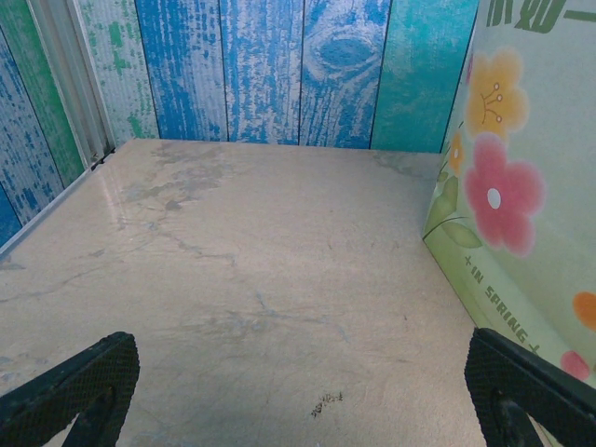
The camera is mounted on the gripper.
> Give the depth of the surface at 157,224 relative to the camera. Tell me briefly.
Depth: 329 millimetres.
> What distance is there between the surface at 112,43 and the surface at 157,224? Tell me briefly.
Close to 257 millimetres.
> dist the surface at 12,272 to the surface at 111,403? Tell me briefly.
261 millimetres or so.
> Tell me the distance from the camera to the surface at 101,91. Tell me briefly.
Around 461 millimetres.
